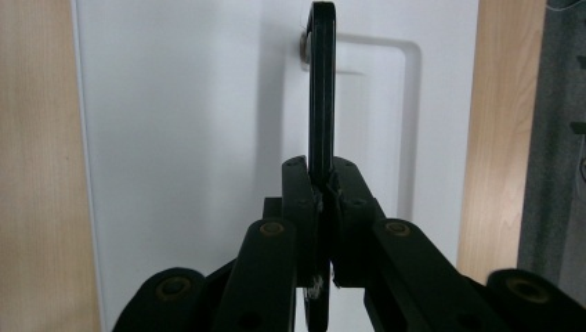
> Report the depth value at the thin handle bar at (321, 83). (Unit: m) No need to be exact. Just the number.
0.09
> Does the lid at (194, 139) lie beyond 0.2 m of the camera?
yes
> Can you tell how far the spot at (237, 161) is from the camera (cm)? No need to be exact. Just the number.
31
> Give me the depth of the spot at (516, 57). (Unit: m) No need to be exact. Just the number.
0.37
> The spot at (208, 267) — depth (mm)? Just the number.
319
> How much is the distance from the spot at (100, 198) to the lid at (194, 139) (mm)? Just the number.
107
